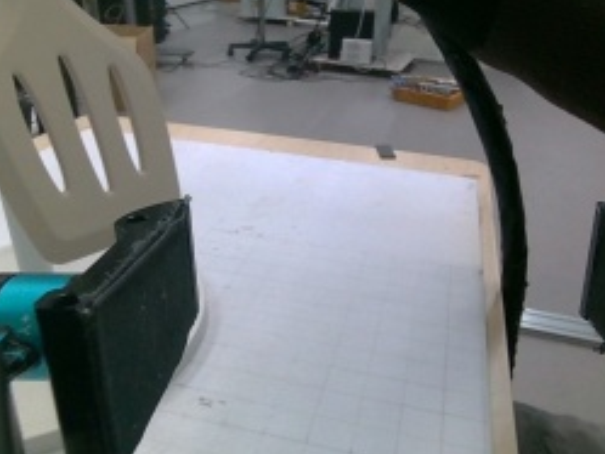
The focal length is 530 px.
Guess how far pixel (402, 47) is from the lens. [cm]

I'd estimate 394.2 cm.

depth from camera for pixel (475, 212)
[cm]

Maybe 52.2 cm.

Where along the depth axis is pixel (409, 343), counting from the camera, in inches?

About 14.0 in.

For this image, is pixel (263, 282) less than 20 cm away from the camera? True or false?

false

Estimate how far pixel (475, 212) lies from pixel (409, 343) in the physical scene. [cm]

About 21.6 cm.

